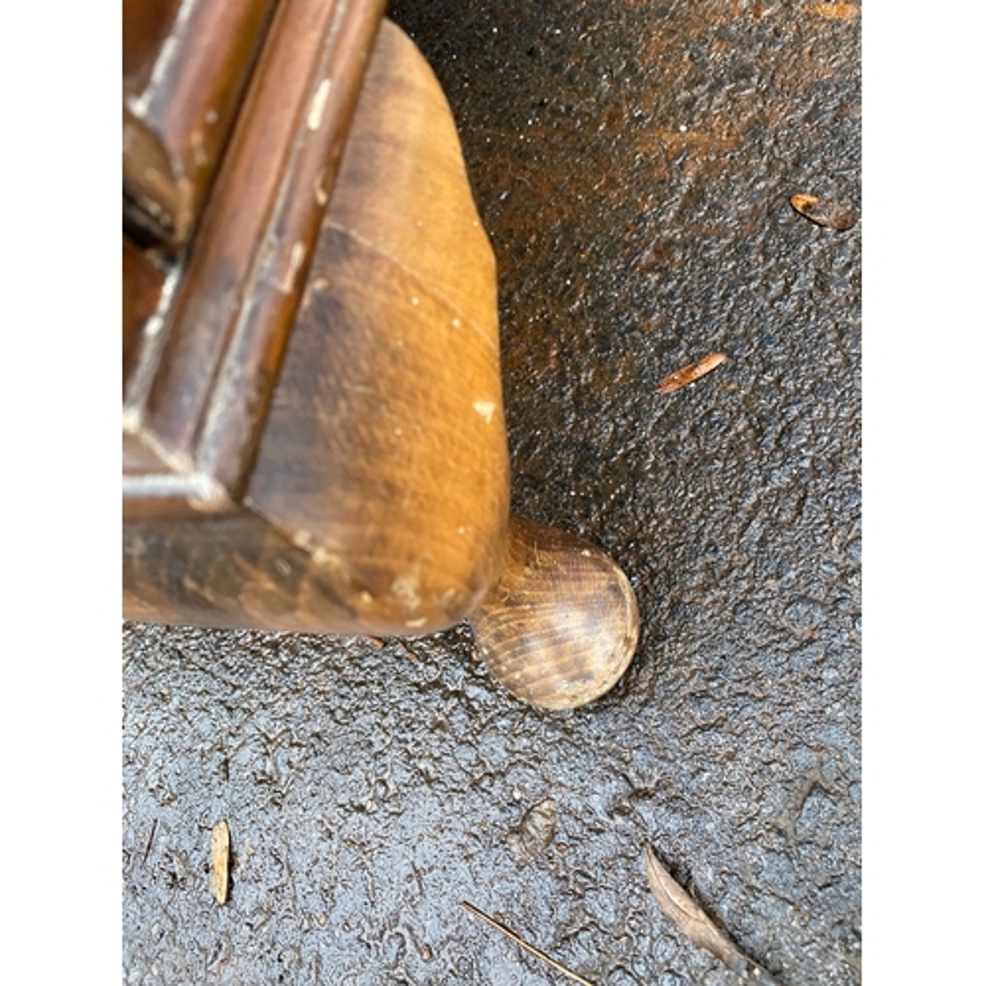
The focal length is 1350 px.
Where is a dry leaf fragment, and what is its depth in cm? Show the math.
Pixel: (221, 860)
Opposite edges: (219, 823), (221, 902)
Apparent size = sqrt((221 - 219)^2 + (902 - 823)^2) = 79 px
Actual size: about 2.8 cm
Distance from the camera = focal length * actual size / apparent size = 1350 * 2.8 / 79 = 47.8 cm
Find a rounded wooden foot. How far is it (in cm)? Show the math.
Pixel: (557, 620)
Opposite edges: (539, 525), (570, 706)
Apparent size = sqrt((570 - 539)^2 + (706 - 525)^2) = 184 px
Actual size: about 5.8 cm
Distance from the camera = focal length * actual size / apparent size = 1350 * 5.8 / 184 = 42.6 cm
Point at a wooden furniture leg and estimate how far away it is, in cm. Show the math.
Pixel: (391, 442)
Opposite edges: (385, 22), (403, 632)
Apparent size = sqrt((403 - 385)^2 + (632 - 22)^2) = 610 px
Actual size: about 14.0 cm
Distance from the camera = focal length * actual size / apparent size = 1350 * 14.0 / 610 = 31.0 cm
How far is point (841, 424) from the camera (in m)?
0.438
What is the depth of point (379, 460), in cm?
30.1
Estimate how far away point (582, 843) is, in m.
0.442
